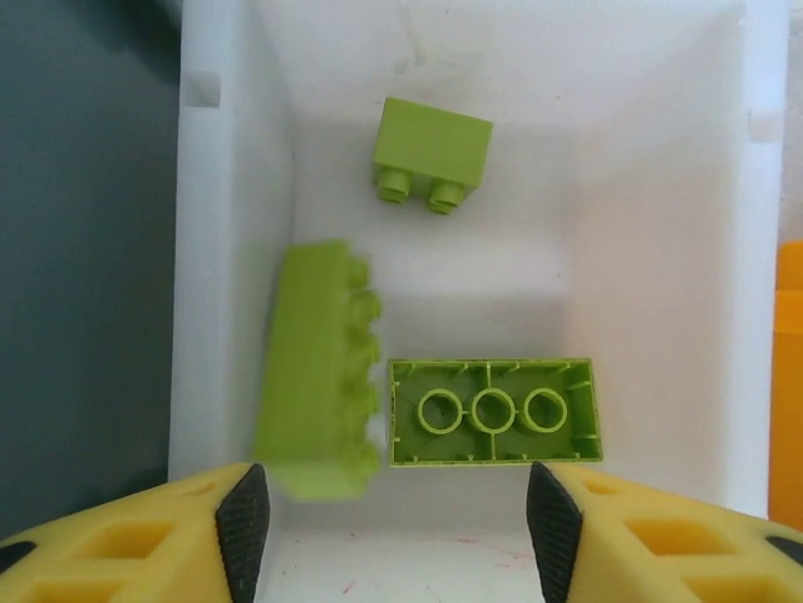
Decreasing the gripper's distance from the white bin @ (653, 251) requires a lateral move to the right.
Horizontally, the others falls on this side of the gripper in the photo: right
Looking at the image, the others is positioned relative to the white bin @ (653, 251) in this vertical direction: down.
